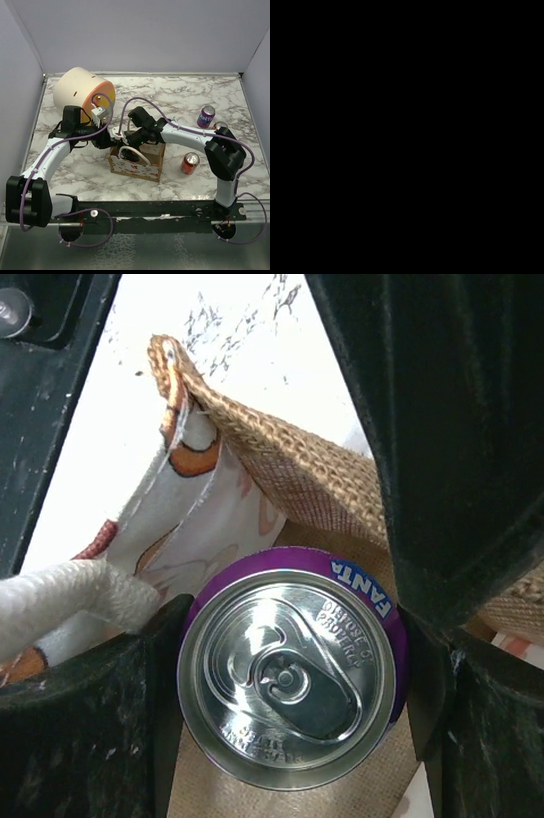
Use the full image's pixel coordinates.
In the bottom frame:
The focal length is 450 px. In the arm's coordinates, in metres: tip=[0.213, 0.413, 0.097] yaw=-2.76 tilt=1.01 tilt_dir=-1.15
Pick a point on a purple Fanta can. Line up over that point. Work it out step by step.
Purple Fanta can: at (288, 688)
Going straight down, the gripper lands at: (297, 602)
Error right in the picture: about 0.001 m
Error up in the picture: about -0.022 m
Picture right, in the arm's axes = (cos(yaw), sin(yaw)) = (cos(-2.76), sin(-2.76)) = (-0.928, -0.372)
Picture up, in the arm's axes = (-sin(yaw), cos(yaw)) = (0.372, -0.928)
Move = error right * picture right + error up * picture up = 0.001 * (-0.928, -0.372) + (-0.022) * (0.372, -0.928) = (-0.009, 0.020) m
New position = tip + move = (0.213, 0.413) + (-0.009, 0.020) = (0.204, 0.433) m
Distance to move = sqrt((-0.009)^2 + 0.020^2) = 0.022 m
Lined up before the move (within 0.02 m)? 0.022 >= 0.02, so no
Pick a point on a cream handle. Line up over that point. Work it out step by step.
Cream handle: at (57, 597)
Going straight down, the gripper lands at: (297, 602)
Error right in the picture: about -0.040 m
Error up in the picture: about 0.001 m
Picture right, in the arm's axes = (cos(yaw), sin(yaw)) = (cos(-2.76), sin(-2.76)) = (-0.928, -0.372)
Picture up, in the arm's axes = (-sin(yaw), cos(yaw)) = (0.372, -0.928)
Move = error right * picture right + error up * picture up = -0.040 * (-0.928, -0.372) + 0.001 * (0.372, -0.928) = (0.037, 0.014) m
New position = tip + move = (0.213, 0.413) + (0.037, 0.014) = (0.250, 0.427) m
Distance to move = sqrt(0.037^2 + 0.014^2) = 0.040 m
Lined up before the move (within 0.02 m)? 0.040 >= 0.02, so no
